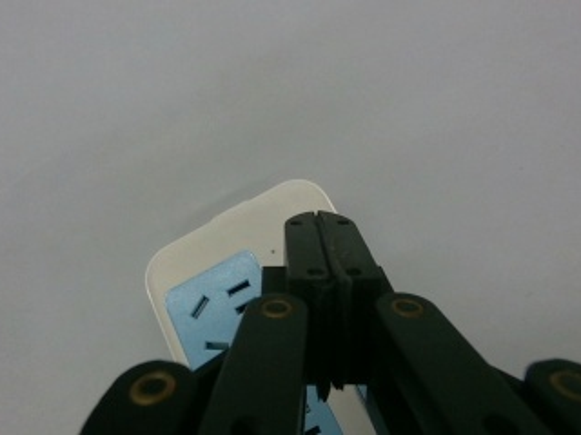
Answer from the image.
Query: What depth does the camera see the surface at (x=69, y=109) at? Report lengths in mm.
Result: 190 millimeters
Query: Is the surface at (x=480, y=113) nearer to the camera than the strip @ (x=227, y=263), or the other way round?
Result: The strip @ (x=227, y=263)
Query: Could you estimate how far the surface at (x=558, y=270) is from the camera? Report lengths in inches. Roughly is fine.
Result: 6 inches
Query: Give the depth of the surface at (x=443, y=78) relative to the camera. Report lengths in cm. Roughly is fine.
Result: 17 centimeters
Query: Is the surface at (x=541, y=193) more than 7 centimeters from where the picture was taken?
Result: Yep
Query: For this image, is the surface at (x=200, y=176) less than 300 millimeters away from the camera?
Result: Yep
